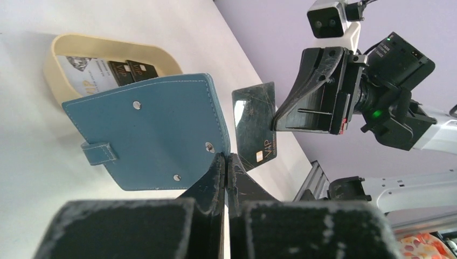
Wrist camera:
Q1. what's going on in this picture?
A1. a black gripper has the edge of a flat blue-grey piece in front of a cream tray, while another robot arm on the right holds a dark flat piece.

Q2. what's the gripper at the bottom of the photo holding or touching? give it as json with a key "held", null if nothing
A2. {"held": "flat blue-grey panel with a small tab"}

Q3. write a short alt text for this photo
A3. a wrist camera view of two robot arms working with flat, card-like items above a white table.

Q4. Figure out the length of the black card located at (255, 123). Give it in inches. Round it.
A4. 3

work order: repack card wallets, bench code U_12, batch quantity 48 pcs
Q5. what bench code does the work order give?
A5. the bench code is U_12.

